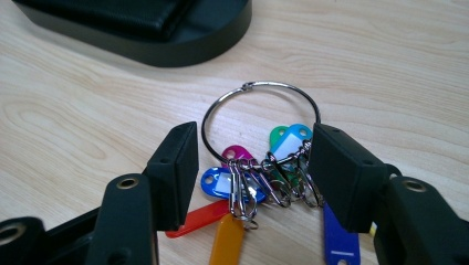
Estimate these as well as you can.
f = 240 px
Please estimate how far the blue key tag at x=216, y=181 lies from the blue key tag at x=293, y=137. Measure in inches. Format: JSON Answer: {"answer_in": 2.6}
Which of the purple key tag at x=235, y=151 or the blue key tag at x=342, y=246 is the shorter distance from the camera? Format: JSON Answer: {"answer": "blue key tag"}
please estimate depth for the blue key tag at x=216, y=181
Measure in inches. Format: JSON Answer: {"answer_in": 6.7}
